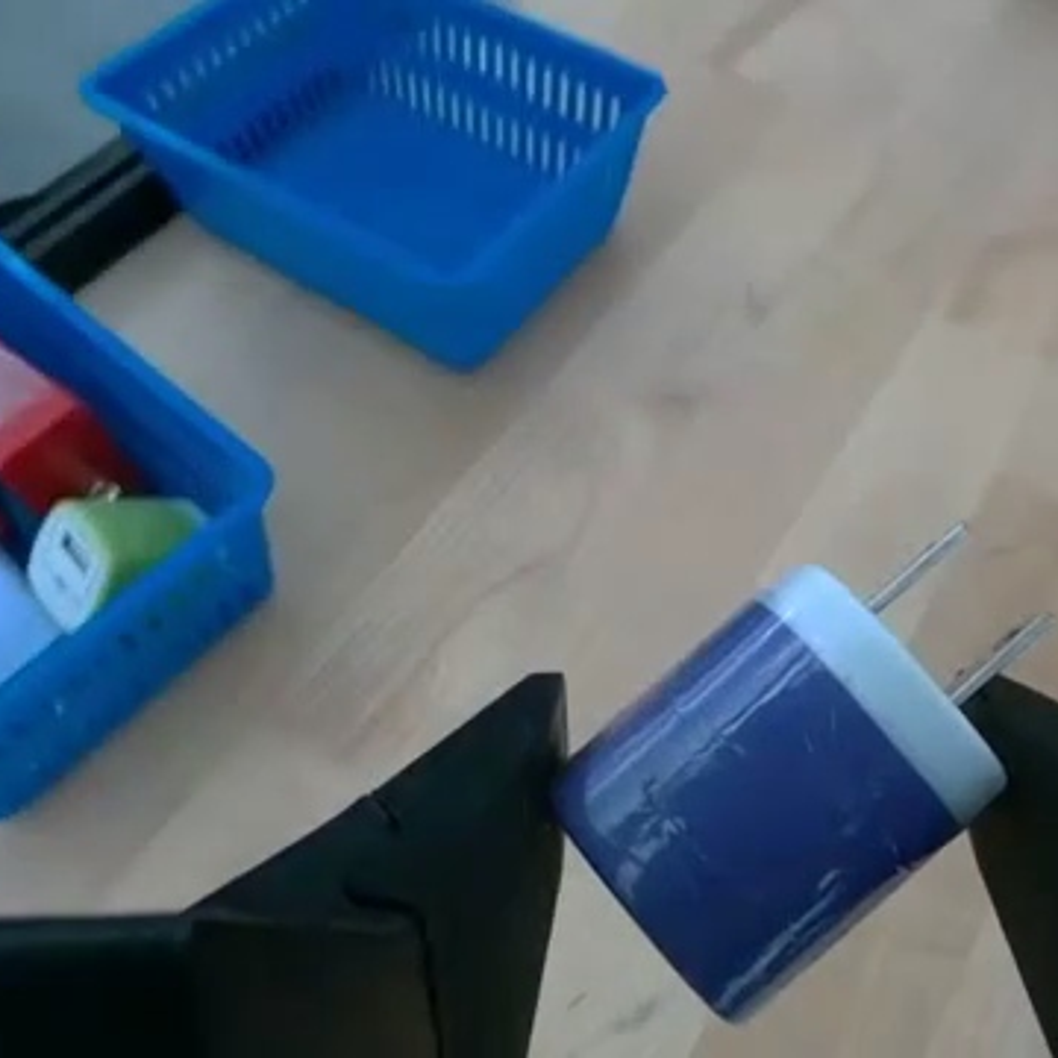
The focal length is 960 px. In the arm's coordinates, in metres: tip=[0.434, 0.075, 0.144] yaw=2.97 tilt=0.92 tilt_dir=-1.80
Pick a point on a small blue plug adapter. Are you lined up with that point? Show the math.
Small blue plug adapter: pixel (765, 794)
Where the gripper would land if lowered vertically: (757, 705)
Error right in the picture: about -0.003 m
Error up in the picture: about -0.017 m
Picture right, in the arm's axes = (cos(yaw), sin(yaw)) = (cos(2.97), sin(2.97)) = (-0.985, 0.171)
Picture up, in the arm's axes = (-sin(yaw), cos(yaw)) = (-0.171, -0.985)
Move = error right * picture right + error up * picture up = -0.003 * (-0.985, 0.171) + (-0.017) * (-0.171, -0.985) = (0.006, 0.016) m
Goal = tip + move = (0.434, 0.075) + (0.006, 0.016) = (0.440, 0.091) m
Length of the move = sqrt(0.006^2 + 0.016^2) = 0.017 m
Lined up (within 0.02 m)? 0.017 < 0.02, so yes
